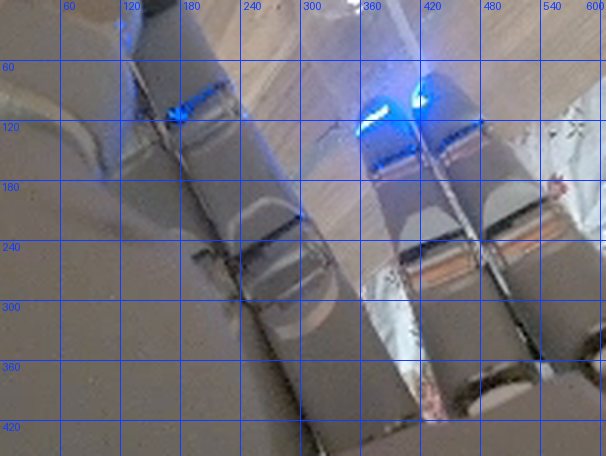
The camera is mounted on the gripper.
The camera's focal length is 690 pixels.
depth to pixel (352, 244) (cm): 58.5
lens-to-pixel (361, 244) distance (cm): 59.7
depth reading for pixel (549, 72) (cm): 46.7
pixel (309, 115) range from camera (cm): 36.1
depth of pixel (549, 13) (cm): 39.2
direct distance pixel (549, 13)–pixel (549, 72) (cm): 8.1
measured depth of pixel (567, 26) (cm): 41.9
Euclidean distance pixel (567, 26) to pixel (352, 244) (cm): 24.2
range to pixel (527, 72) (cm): 44.9
